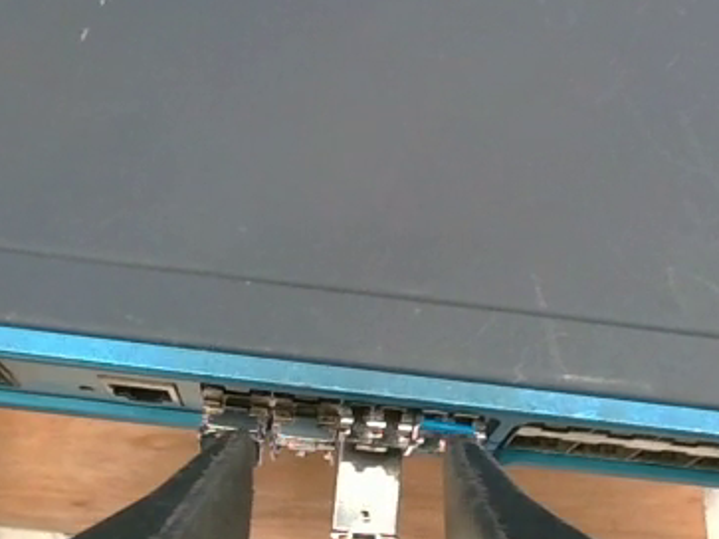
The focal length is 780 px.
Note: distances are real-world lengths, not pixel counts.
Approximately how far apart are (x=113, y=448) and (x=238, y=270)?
12.70 inches

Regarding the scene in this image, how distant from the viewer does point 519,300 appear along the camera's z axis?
154 mm

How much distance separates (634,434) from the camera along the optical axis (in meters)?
0.160

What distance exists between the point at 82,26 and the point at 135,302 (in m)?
0.071

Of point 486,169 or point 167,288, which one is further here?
point 486,169

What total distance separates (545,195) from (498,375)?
0.144ft

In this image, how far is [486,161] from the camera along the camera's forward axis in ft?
0.559

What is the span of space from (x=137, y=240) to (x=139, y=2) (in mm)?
63

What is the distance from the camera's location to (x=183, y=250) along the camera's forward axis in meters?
0.154

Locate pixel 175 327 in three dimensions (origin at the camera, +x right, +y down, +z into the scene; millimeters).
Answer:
(-34, 11, 145)

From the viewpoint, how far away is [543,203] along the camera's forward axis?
0.166 m

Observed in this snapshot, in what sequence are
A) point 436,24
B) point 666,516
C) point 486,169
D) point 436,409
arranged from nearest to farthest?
point 436,409, point 486,169, point 436,24, point 666,516

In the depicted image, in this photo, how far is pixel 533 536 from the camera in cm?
9.0

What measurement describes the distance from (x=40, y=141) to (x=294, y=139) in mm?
52

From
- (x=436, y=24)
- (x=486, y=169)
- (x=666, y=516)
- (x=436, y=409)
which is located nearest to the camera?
(x=436, y=409)

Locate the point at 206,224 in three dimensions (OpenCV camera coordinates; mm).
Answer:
(-30, -9, 157)

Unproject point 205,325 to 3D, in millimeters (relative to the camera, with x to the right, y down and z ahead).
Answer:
(-29, 11, 146)

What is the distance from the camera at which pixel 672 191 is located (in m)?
0.170

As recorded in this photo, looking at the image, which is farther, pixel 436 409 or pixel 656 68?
pixel 656 68

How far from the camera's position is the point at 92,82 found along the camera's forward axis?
0.566 feet

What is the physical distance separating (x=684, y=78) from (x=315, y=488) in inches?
12.20

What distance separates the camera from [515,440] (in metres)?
0.171
